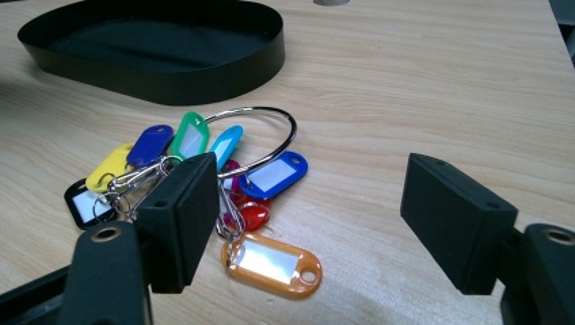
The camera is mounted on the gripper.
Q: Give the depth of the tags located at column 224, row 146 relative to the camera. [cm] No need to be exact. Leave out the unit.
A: 18
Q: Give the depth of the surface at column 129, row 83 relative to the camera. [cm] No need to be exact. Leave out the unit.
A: 24
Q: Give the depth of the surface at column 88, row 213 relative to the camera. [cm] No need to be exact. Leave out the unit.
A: 16
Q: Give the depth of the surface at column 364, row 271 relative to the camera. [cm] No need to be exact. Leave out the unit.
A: 13
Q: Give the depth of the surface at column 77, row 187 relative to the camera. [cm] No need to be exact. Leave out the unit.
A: 18
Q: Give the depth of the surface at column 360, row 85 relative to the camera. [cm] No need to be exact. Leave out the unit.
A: 24
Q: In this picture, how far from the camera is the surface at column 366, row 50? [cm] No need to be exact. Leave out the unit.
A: 29
